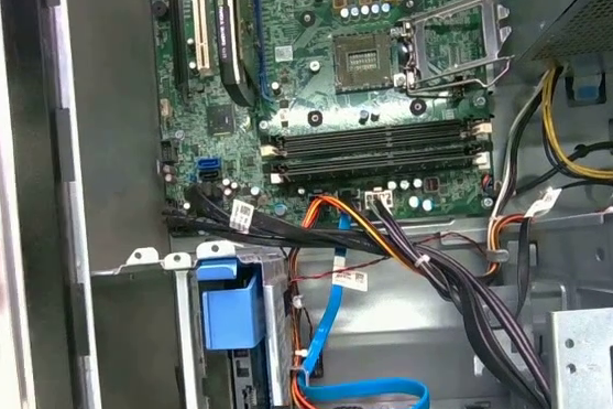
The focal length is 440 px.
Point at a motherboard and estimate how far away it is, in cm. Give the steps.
Position in the image: (299, 94)
Endpoints: (160, 105), (490, 105)
Span in the image = 490 - 160 = 330 px
True span ≈ 24.5 cm
Distance = focal length · true span / span in the image = 440 · 24.5 / 330 = 32.7 cm
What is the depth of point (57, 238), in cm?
18.5
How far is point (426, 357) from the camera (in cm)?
33.9
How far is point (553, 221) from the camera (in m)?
0.224
